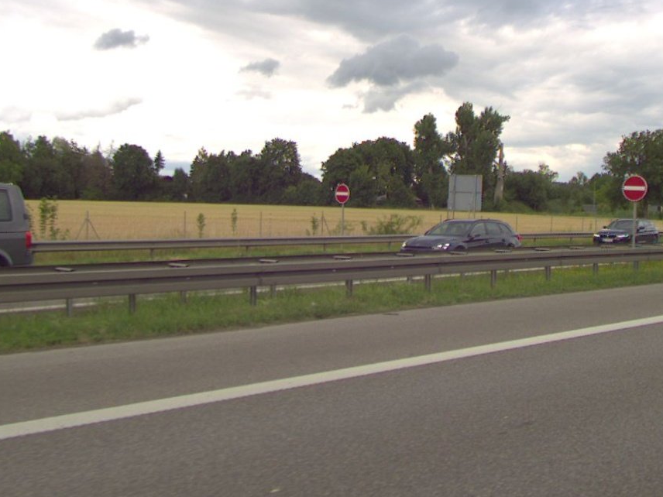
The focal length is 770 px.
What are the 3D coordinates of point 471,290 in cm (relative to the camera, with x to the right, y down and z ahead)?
(252, 73, 1405)

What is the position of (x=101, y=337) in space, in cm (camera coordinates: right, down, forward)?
(-266, 98, 882)

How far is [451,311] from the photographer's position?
1174 cm

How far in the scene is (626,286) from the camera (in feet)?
53.6

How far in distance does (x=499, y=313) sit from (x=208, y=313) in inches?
172

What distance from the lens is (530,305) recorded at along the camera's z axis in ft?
41.6

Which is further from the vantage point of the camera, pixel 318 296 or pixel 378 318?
pixel 318 296

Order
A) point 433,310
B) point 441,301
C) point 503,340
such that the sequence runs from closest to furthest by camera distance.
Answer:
1. point 503,340
2. point 433,310
3. point 441,301

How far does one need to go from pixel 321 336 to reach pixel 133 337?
2.22m

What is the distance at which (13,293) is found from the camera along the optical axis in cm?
857

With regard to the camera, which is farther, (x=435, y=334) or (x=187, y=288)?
(x=187, y=288)

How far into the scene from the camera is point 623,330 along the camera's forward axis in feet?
33.3

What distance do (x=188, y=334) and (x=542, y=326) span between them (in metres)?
4.67

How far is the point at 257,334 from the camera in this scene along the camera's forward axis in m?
9.32

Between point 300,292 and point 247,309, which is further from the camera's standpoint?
point 300,292

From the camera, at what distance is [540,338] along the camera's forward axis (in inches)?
371

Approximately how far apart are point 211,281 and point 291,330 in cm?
144

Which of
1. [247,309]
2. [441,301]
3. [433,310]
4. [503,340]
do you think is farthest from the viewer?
[441,301]

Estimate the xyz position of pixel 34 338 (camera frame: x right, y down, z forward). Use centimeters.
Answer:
(-326, 95, 837)

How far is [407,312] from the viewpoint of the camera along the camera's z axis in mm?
11615

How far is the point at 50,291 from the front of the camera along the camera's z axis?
29.1ft

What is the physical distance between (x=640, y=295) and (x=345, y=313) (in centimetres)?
649

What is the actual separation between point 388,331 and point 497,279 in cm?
820
